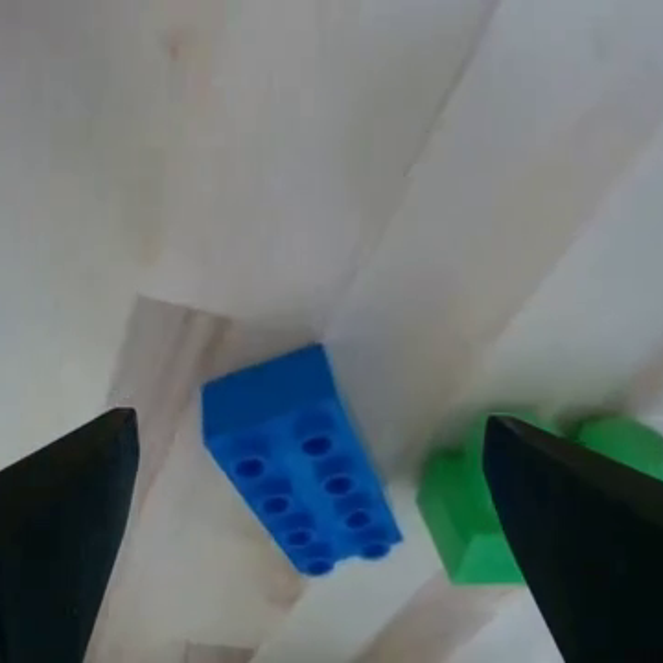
What move in the plane normal to the approach direction makes the tool tip face the blue brick at (x=299, y=459) head-on? Answer in a sentence. -> Lining the jaws up with the blue brick at (x=299, y=459) requires a translation of 0.1 centimeters to the left and 2.0 centimeters down.
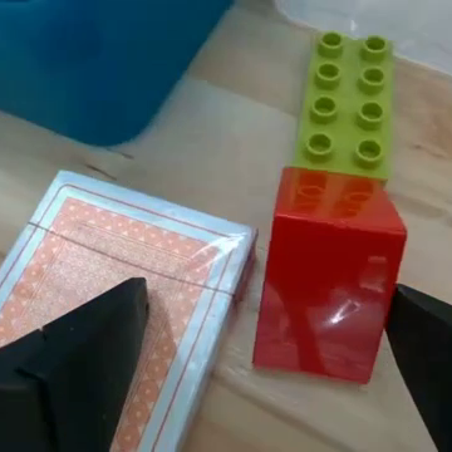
What move in the plane normal to the approach direction makes the tool tip face the red brick at (x=330, y=291) head-on? Answer in a sentence. -> Lining the jaws up with the red brick at (x=330, y=291) requires a translation of 1.4 centimeters to the right and 0.6 centimeters up.
